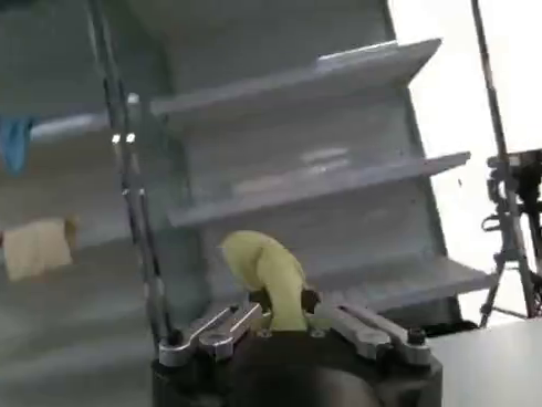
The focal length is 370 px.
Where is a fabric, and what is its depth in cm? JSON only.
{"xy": [35, 243], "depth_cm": 107.2}
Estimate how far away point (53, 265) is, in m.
1.07
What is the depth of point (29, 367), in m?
1.10
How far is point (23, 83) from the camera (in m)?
1.28
